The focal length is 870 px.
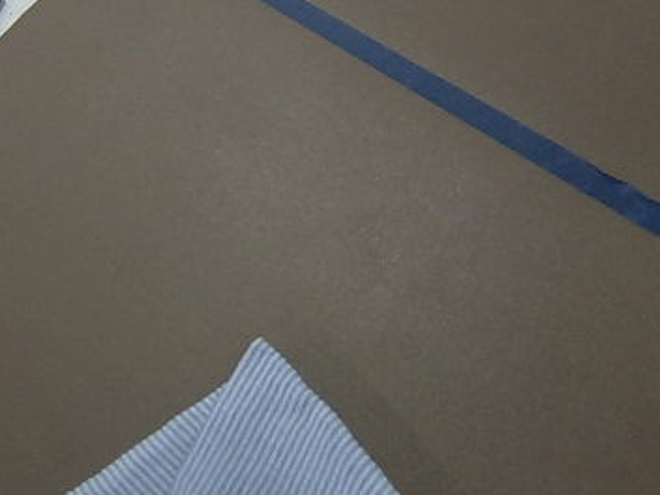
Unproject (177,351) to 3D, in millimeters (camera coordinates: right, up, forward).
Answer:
(-53, -36, 302)

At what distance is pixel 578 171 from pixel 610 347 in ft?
0.196

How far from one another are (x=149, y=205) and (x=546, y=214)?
0.485 feet

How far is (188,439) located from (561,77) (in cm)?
17.5

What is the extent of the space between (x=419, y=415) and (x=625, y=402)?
2.30 inches

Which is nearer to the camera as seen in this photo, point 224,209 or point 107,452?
point 107,452

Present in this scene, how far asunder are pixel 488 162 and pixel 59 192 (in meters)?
0.173

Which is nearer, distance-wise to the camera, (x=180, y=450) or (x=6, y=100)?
(x=180, y=450)

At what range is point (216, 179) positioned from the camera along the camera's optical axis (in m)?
0.329

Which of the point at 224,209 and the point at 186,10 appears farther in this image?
the point at 186,10

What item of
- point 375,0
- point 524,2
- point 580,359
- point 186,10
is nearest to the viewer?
point 580,359

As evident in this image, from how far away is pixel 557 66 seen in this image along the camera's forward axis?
1.003ft

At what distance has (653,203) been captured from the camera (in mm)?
275

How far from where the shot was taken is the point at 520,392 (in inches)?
10.35

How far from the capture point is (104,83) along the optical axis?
0.368m

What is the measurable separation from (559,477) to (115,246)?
0.580 feet

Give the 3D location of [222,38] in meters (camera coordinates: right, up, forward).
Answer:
(-0.045, 0.088, 0.359)

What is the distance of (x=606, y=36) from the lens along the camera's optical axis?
305 millimetres

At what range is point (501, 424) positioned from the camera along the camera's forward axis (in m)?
0.261

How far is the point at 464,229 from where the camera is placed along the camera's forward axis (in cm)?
29.0

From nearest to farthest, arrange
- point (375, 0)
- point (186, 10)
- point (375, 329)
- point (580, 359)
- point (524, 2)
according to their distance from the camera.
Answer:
point (580, 359) < point (375, 329) < point (524, 2) < point (375, 0) < point (186, 10)

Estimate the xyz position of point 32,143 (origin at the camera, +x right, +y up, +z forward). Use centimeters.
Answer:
(-12.8, 4.5, 36.5)

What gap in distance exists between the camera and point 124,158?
13.63 inches
